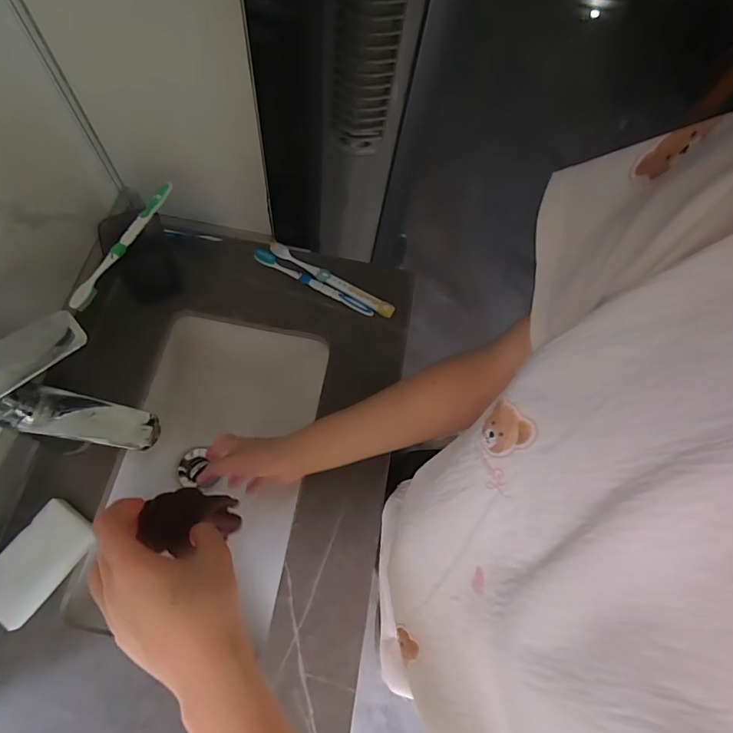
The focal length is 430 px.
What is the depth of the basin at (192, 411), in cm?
55.9
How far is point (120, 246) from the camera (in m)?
0.460
